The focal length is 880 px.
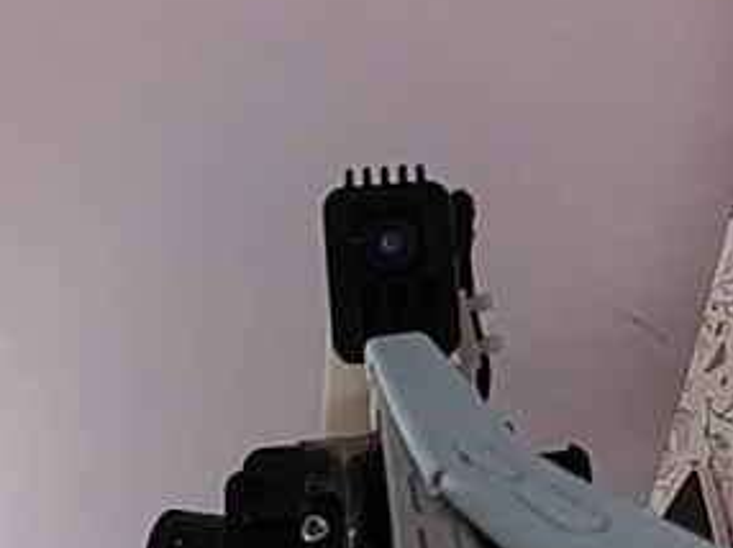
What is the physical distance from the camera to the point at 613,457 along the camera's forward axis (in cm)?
71.6

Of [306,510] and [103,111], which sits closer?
[306,510]

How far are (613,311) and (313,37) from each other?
1.114 ft

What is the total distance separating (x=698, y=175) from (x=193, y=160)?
16.79 inches

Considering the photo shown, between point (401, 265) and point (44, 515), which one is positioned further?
point (44, 515)

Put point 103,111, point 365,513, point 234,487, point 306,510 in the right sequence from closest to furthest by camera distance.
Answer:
point 365,513 → point 306,510 → point 234,487 → point 103,111

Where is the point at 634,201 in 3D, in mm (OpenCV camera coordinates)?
(225, -64, 715)

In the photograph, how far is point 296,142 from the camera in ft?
2.34

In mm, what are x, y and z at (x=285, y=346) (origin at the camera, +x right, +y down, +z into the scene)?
(-66, 59, 713)

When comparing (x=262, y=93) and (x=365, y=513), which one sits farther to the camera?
(x=262, y=93)

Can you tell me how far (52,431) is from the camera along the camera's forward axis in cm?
71.1

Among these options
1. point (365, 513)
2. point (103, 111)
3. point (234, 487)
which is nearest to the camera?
point (365, 513)

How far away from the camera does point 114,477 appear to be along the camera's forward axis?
2.335 ft

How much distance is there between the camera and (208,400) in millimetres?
712

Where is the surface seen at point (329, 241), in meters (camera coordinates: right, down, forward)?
(-0.010, -0.009, 0.243)

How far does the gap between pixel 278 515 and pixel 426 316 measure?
0.07m

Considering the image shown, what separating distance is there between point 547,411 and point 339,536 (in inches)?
21.55

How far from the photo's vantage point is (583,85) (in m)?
0.71

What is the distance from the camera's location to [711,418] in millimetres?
582

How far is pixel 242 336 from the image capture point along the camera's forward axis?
71.2 cm

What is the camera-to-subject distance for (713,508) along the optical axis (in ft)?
1.71

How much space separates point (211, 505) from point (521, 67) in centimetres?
45.0

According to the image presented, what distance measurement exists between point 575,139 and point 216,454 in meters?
0.40
